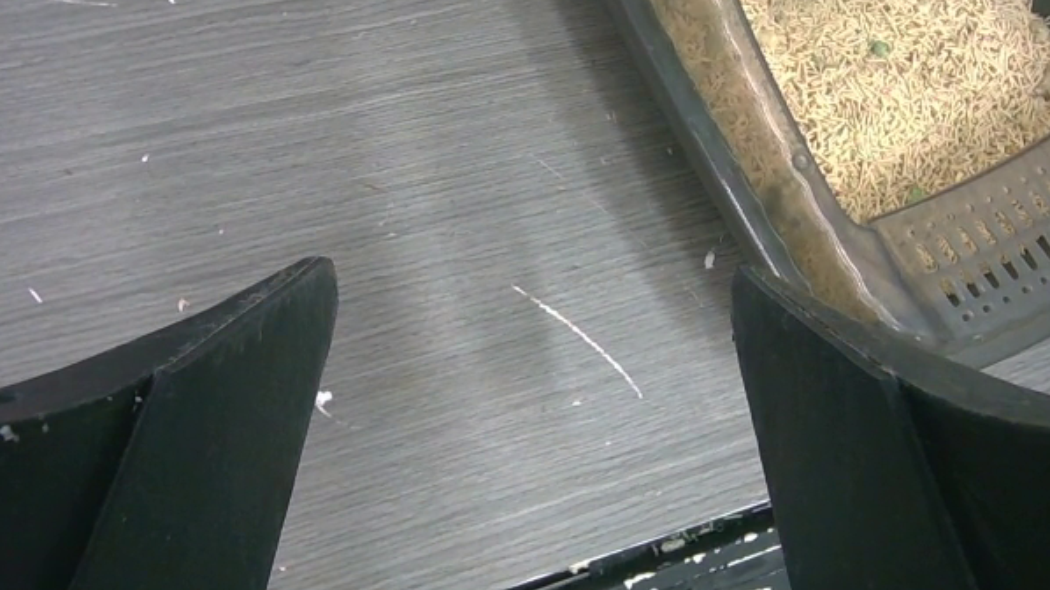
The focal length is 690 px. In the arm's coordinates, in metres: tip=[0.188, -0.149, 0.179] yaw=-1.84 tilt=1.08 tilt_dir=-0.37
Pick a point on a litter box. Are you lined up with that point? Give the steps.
Litter box: at (987, 266)
Where the gripper would land if lowered vertically: (463, 304)
Offset right in the image ≈ 0.199 m
Offset up in the image ≈ 0.015 m
Image right, in the arm's axes = (cos(yaw), sin(yaw)) = (cos(-1.84), sin(-1.84)) = (-0.266, -0.964)
Image up, in the arm's axes = (-sin(yaw), cos(yaw)) = (0.964, -0.266)
Move = offset right * image right + offset up * image up = 0.199 * (-0.266, -0.964) + 0.015 * (0.964, -0.266) = (-0.038, -0.196) m
Goal = tip + move = (0.188, -0.149) + (-0.038, -0.196) = (0.150, -0.345) m
Distance to move = sqrt((-0.038)^2 + (-0.196)^2) = 0.200 m
Lined up (within 0.02 m)? 0.200 >= 0.02, so no
